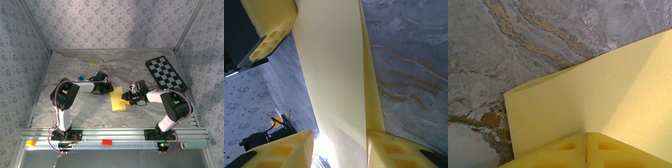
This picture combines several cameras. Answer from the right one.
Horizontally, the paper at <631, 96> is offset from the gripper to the right.
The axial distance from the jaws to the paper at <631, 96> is 0.7in.
